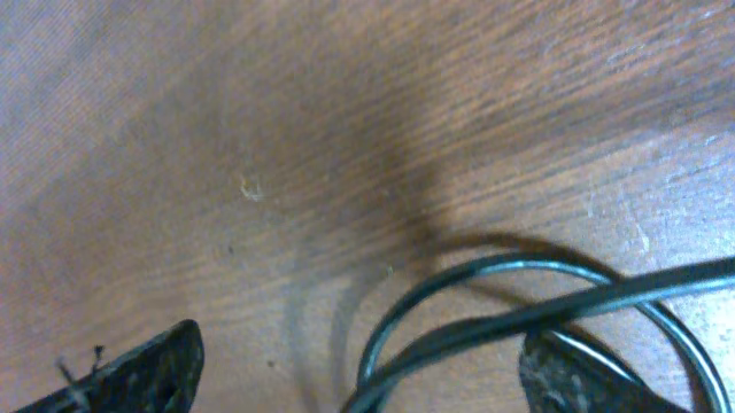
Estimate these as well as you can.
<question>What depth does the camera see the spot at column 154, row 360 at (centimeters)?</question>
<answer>approximately 7.1 cm</answer>
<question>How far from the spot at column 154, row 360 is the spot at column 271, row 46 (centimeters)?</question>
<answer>approximately 10.9 cm</answer>
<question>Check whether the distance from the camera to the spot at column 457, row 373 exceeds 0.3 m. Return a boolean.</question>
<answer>false</answer>
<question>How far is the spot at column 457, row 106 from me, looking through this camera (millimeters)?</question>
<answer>approximately 119 mm</answer>
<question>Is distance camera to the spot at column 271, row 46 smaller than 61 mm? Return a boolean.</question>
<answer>false</answer>
